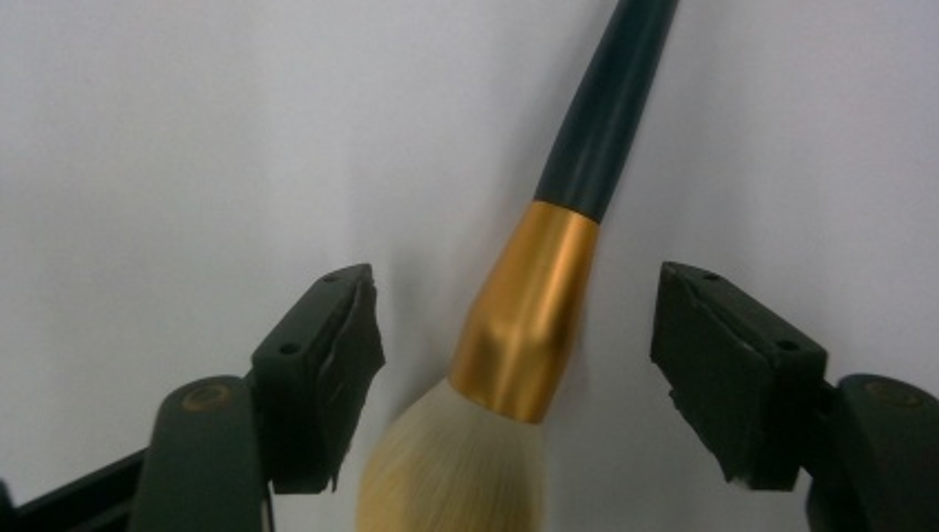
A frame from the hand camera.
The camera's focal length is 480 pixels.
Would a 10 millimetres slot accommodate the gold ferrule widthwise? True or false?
false
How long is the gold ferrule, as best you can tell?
46 millimetres
